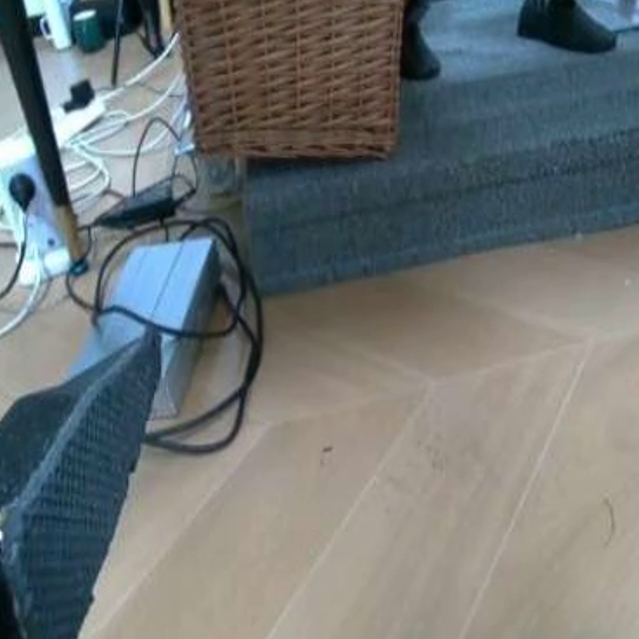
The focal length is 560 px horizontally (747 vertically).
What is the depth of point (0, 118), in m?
1.583
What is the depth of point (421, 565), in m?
0.523
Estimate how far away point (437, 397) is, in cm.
66.0
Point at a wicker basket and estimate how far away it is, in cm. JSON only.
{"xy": [288, 56], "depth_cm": 74.8}
